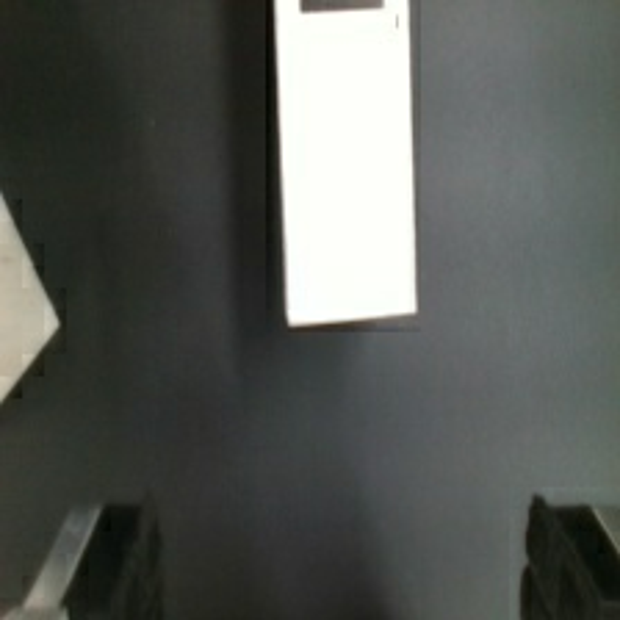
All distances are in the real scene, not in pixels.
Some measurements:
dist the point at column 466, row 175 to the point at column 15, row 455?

5.5 in

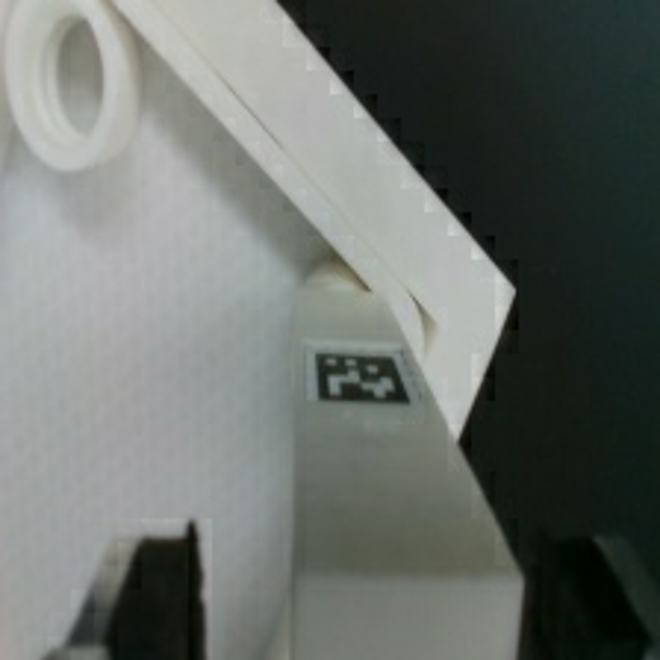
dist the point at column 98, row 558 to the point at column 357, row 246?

5.2 in

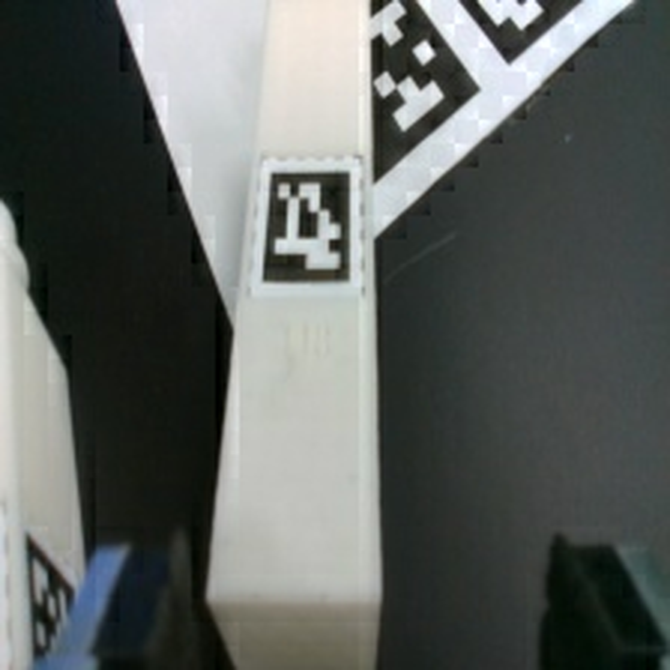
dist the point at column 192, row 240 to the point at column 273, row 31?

1.8 in

